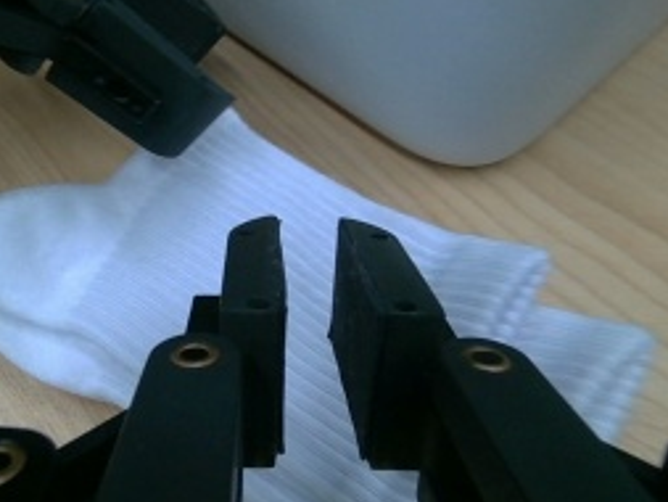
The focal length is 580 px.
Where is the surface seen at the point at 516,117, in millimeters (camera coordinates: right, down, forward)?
(52, -38, 173)

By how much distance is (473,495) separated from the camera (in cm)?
6.6

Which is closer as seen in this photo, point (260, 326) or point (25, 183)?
point (260, 326)

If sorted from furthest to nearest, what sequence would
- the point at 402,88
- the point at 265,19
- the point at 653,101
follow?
1. the point at 653,101
2. the point at 265,19
3. the point at 402,88

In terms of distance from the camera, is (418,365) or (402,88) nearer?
(418,365)

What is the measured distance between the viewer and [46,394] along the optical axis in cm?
14.1

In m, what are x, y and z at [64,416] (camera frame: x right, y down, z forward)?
(-0.068, 0.042, 0.137)

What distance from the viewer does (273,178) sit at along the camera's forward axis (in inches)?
7.11

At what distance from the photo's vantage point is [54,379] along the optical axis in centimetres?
13.9

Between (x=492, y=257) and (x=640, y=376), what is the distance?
4.7 cm

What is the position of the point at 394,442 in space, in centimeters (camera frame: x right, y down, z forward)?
(0.8, 2.6, 7.9)

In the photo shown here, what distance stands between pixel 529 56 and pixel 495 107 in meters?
0.02

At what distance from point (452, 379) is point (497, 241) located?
0.11 meters

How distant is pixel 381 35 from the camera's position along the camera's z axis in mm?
162

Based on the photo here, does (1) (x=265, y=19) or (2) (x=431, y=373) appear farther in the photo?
(1) (x=265, y=19)

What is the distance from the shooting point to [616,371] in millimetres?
154

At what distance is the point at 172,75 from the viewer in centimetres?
13.6

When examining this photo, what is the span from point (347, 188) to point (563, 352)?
7.8 cm

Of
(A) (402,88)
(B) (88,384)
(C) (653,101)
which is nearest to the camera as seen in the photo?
(B) (88,384)

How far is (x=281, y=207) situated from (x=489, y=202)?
0.07m

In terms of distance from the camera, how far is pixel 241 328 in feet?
0.24

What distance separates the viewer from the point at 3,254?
0.499ft

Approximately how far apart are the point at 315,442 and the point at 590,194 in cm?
12.1
